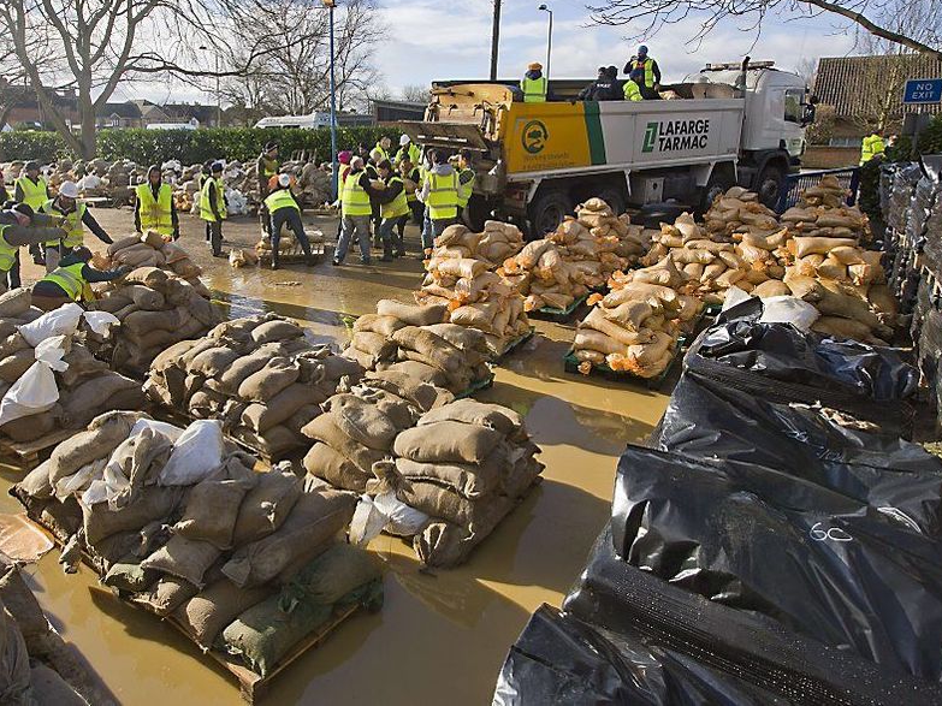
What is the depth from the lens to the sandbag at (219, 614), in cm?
281.6
